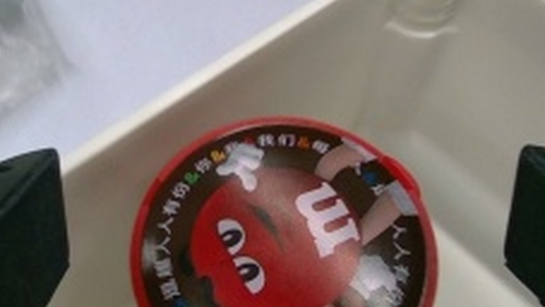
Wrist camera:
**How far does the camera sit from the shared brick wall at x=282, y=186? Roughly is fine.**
No shared brick wall in this image

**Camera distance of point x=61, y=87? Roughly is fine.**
23 centimetres

